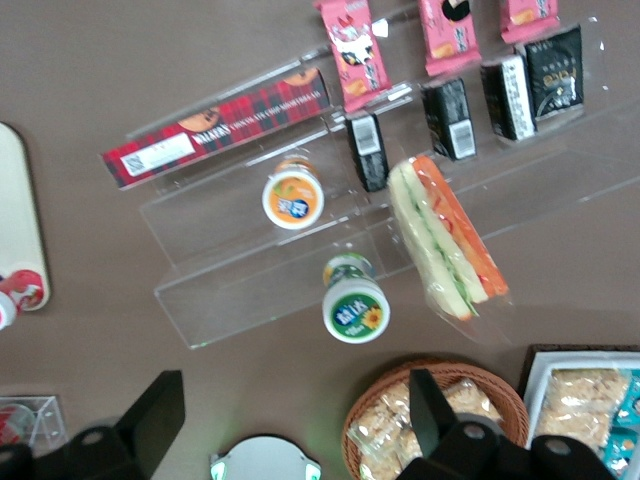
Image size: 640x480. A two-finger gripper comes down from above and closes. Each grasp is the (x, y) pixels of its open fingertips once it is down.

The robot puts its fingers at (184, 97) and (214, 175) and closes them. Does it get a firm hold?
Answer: Yes

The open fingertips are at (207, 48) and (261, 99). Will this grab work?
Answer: No

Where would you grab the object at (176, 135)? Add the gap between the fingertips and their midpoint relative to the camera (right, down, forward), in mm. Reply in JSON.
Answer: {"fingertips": [[207, 99], [233, 157]], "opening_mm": 64, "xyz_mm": [-110, -118, 410]}

